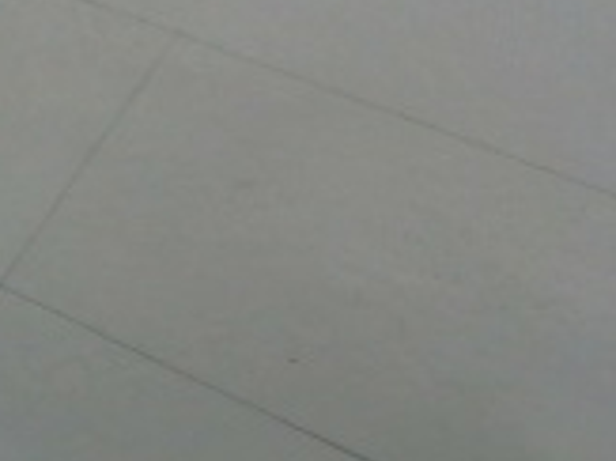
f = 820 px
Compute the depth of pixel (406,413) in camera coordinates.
It's about 7.5 inches away.
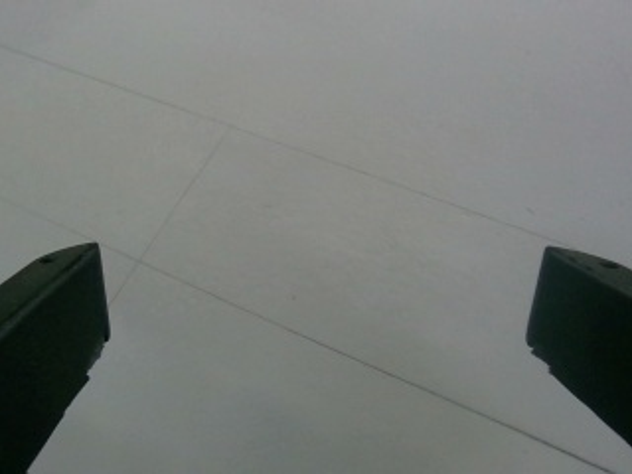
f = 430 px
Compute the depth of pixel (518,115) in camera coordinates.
It's about 10.2 inches away.
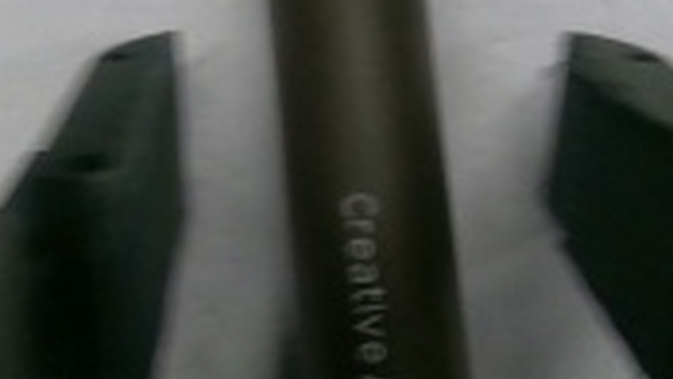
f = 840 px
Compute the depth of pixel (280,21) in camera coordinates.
It's about 3.8 inches away.
